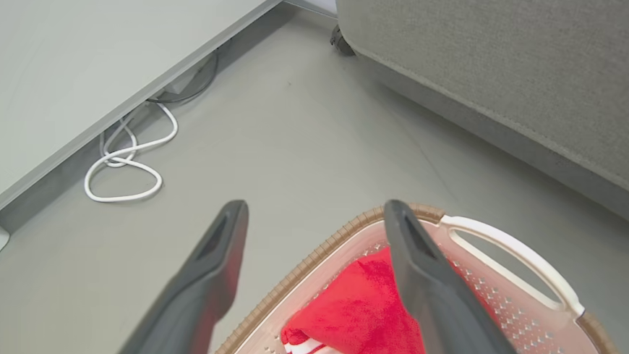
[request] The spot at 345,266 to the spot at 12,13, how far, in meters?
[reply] Roughly 0.513 m in a straight line.
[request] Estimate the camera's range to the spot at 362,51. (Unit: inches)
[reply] It's roughly 19.0 in from the lens.
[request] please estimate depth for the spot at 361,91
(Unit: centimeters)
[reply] 61.4 cm from the camera.
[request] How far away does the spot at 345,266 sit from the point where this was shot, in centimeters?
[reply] Estimated at 32.9 cm.
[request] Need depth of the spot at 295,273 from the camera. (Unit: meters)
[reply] Estimated at 0.294 m.
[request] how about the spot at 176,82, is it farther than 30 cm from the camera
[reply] Yes.
